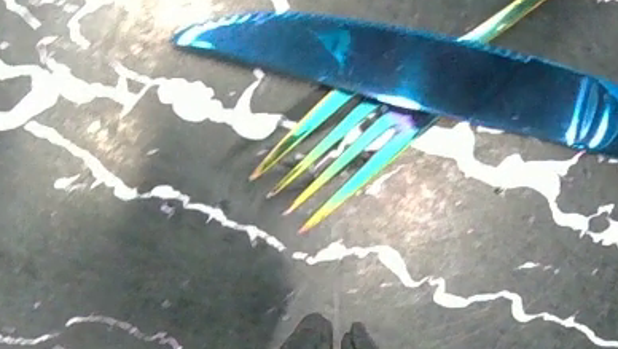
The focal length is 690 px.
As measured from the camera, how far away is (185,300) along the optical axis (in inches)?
6.83

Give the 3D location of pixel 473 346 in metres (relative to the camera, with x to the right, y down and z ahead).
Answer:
(0.047, 0.049, 0.189)

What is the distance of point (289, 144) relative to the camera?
0.571ft

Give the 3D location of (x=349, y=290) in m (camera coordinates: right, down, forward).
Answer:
(0.011, 0.031, 0.181)

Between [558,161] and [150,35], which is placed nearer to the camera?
[150,35]

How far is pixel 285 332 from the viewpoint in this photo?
7.05 inches

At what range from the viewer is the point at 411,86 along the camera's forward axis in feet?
0.578

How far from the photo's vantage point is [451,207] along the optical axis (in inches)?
7.23

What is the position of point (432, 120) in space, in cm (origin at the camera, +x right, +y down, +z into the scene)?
(3.2, -1.4, 18.0)

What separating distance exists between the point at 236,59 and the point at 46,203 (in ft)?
0.184

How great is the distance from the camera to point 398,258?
182 millimetres

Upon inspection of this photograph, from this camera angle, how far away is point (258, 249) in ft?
0.576

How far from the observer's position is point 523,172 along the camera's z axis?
0.186 m

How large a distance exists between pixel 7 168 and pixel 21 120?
0.46 inches

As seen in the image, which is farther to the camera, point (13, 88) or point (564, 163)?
point (564, 163)

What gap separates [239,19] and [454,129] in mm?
61

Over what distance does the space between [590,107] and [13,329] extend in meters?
0.159

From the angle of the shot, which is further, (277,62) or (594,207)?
(594,207)

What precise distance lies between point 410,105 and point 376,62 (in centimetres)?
1.4

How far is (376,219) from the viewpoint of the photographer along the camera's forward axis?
180 mm

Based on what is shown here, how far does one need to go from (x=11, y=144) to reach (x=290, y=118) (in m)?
0.065
